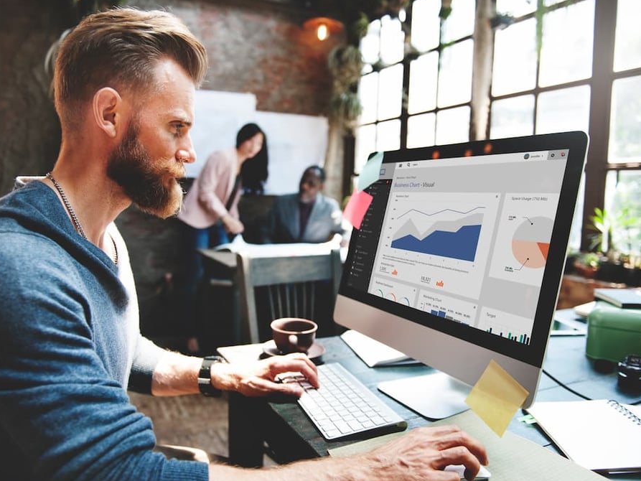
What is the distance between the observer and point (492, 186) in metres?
0.90

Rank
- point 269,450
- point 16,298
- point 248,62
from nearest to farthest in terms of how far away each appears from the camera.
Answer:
point 16,298 < point 269,450 < point 248,62

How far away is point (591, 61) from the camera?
266 centimetres

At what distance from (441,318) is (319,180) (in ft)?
10.4

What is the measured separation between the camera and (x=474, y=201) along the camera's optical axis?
0.92 meters

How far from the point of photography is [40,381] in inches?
22.6

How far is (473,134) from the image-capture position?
3301 millimetres

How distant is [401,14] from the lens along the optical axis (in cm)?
412

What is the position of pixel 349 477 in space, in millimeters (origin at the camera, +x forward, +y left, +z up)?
(651, -42, -337)

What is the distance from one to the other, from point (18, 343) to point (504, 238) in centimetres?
79

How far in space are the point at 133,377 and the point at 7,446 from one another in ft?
1.48

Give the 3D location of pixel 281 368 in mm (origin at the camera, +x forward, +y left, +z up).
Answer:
(1004, 88, -283)

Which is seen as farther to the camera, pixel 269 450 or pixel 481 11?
pixel 481 11

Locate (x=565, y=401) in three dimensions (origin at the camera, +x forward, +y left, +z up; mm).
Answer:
(957, -504, -331)

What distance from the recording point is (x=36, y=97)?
3693 mm

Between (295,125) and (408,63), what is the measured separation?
1.30m

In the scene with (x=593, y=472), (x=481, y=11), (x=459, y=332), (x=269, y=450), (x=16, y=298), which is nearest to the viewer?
(x=16, y=298)

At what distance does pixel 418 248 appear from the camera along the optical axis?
997 mm

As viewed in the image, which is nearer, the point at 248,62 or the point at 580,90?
the point at 580,90

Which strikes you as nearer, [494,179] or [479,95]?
[494,179]

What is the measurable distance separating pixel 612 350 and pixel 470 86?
2727 mm

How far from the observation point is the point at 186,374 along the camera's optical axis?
1.09 m

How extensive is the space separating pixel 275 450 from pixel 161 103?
30.9 inches
